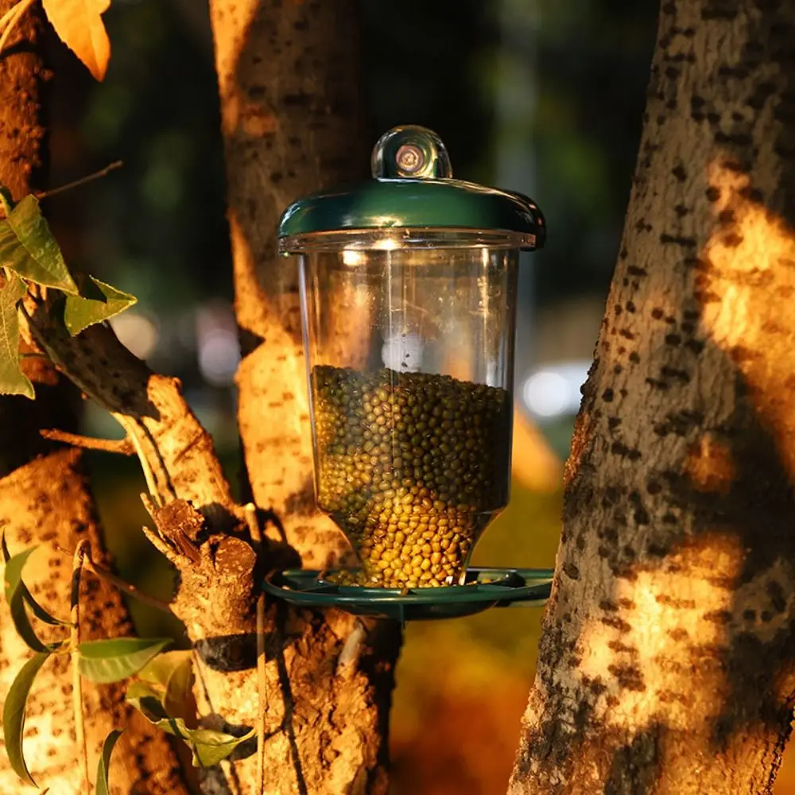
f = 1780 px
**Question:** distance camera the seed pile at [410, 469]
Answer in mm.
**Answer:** 798mm from the camera.

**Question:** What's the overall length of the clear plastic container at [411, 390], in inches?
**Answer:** That's around 6.4in.

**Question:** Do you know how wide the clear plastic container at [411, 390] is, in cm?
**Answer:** 9.2cm, roughly.

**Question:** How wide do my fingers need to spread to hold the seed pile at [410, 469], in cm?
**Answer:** Roughly 9.0cm.

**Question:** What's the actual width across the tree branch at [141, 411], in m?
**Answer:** I'd put it at 0.033m.

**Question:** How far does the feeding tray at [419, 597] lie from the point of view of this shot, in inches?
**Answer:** Its depth is about 29.1in.

